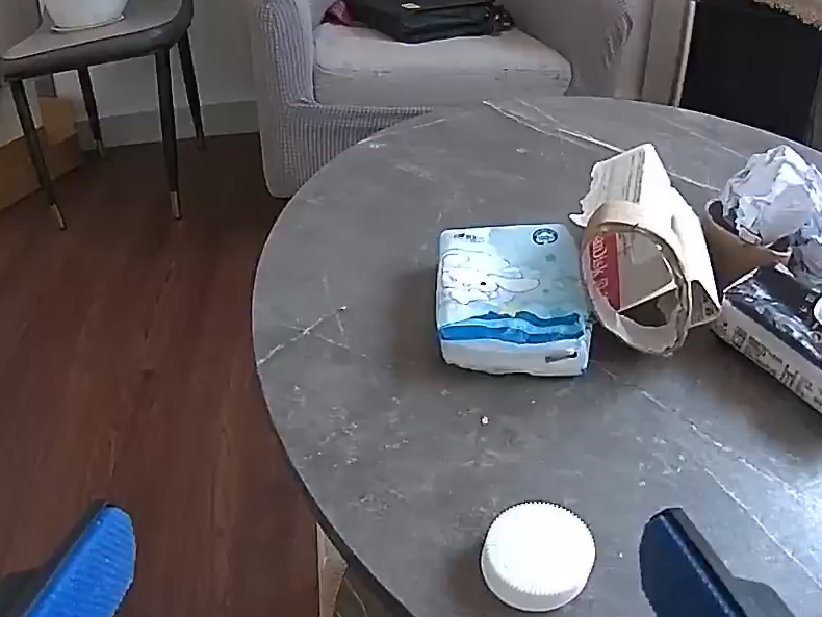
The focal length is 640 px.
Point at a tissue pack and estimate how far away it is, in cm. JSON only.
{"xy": [511, 304], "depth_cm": 23.0}
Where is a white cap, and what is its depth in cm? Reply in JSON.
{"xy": [540, 548], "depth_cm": 16.3}
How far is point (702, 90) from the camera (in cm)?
143.9
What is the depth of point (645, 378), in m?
0.227
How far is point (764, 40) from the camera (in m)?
1.331
